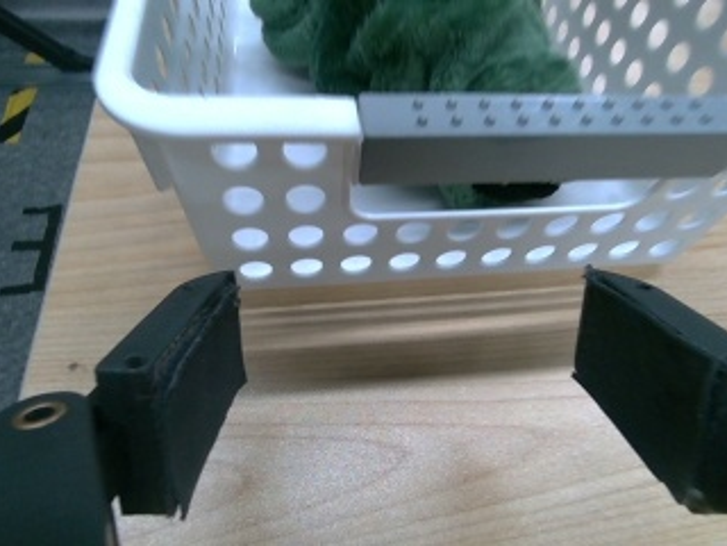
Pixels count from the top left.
please estimate depth for the white basket at column 216, row 171 -> 0.099 m
Along the viewing direction, how far away is pixel column 341, row 510? -> 0.122 m
distance from camera to pixel column 301, row 385? -> 0.140 m
Determine the distance from the white basket at column 216, row 171 to pixel column 553, row 67. -> 0.103 m
